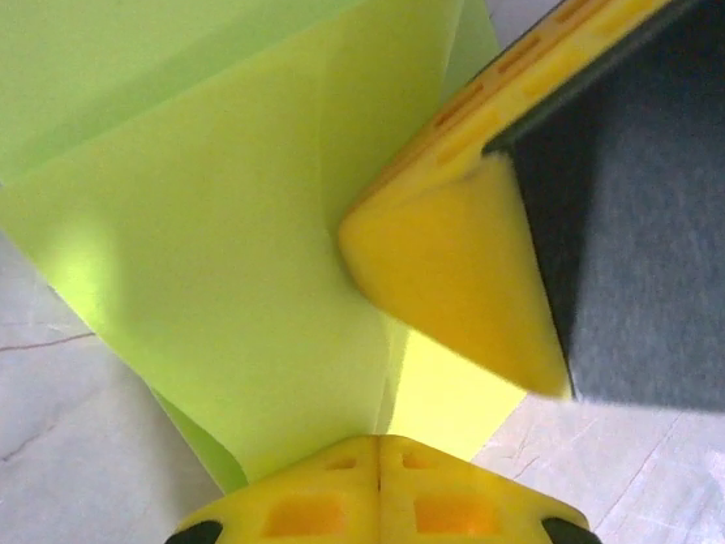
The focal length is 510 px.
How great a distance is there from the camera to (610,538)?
149 mm

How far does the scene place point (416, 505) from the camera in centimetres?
6.9

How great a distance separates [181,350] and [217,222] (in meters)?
0.018

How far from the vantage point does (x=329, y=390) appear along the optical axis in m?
0.084

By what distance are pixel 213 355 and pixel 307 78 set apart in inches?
1.75

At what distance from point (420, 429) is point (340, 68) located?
69mm

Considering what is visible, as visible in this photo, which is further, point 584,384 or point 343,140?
point 343,140

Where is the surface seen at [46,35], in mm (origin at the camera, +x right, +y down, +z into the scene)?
(-39, -29, 63)

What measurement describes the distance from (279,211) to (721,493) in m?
0.220

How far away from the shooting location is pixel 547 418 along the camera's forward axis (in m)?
0.128

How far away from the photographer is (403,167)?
0.260 feet

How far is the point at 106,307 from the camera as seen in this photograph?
0.065m

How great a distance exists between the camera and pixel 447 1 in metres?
0.100

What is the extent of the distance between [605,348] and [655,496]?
0.461 feet

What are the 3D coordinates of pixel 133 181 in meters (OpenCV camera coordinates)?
(-0.029, -0.011, 0.065)

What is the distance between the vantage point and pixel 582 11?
0.226 ft

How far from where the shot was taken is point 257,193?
2.94 inches

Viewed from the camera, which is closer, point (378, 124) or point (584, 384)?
point (584, 384)

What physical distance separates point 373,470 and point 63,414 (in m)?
0.043

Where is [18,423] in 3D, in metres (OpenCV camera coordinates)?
(-0.042, 0.019, 0.064)

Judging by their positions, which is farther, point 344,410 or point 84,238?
point 344,410
